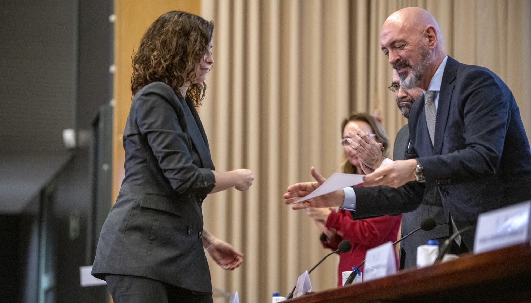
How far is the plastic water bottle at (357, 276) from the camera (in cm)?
526.0
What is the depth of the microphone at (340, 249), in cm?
538.4
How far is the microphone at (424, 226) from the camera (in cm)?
500.2
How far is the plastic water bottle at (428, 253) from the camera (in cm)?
468.2
